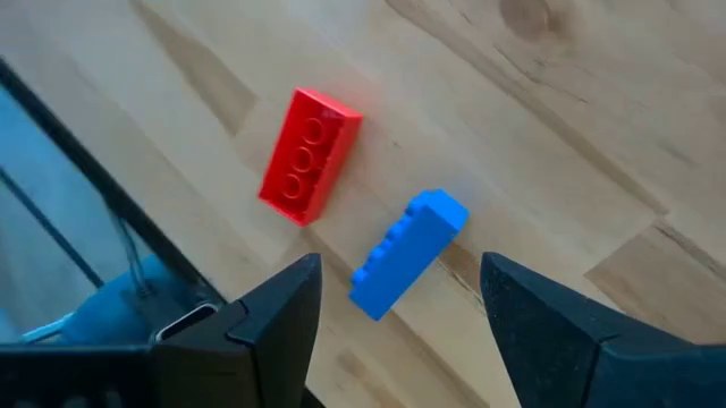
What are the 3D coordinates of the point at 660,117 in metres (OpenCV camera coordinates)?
(0.117, -0.035, 0.146)

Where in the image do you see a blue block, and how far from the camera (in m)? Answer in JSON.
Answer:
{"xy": [405, 252], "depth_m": 0.163}

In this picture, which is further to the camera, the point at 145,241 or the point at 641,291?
the point at 145,241

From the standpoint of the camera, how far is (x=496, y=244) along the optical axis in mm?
181

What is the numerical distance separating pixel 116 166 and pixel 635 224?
32.6 cm

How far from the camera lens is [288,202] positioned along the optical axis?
193mm

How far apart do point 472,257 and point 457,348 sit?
2.12 inches

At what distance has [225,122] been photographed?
8.88 inches

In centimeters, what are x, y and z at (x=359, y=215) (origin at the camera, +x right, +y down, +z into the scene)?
(-0.6, 0.6, 20.5)

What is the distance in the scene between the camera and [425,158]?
184 millimetres

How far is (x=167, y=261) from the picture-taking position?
0.268 metres

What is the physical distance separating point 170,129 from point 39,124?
0.145m

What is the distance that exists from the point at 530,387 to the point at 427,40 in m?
0.150

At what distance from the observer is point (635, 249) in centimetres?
16.0

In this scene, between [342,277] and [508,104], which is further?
[342,277]

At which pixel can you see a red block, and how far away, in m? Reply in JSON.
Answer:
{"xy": [306, 155], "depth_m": 0.185}

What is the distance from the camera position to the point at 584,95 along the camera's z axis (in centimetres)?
15.4

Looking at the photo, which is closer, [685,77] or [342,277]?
[685,77]

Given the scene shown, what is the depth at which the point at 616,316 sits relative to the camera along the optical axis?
67 mm
